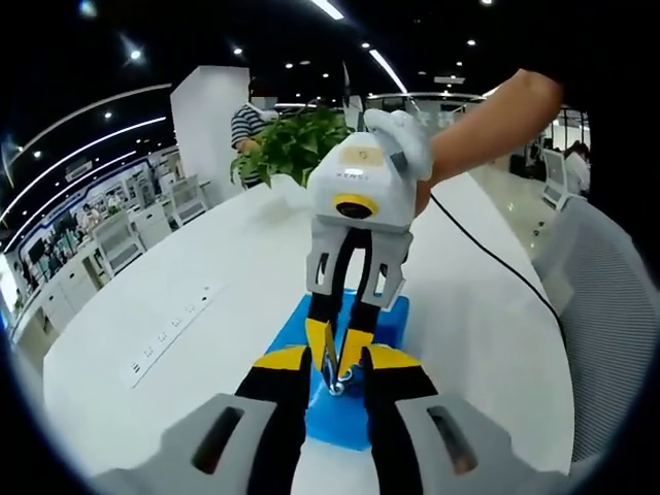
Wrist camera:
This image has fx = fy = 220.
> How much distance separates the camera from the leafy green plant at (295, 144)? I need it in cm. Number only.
53.0
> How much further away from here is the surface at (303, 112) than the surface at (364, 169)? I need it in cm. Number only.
46.8
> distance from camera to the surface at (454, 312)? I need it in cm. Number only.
25.2
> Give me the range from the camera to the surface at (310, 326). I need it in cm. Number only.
16.7
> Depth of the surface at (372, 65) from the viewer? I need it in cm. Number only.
345.0
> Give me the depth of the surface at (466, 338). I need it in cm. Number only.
21.2
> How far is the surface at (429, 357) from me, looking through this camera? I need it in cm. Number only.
20.7
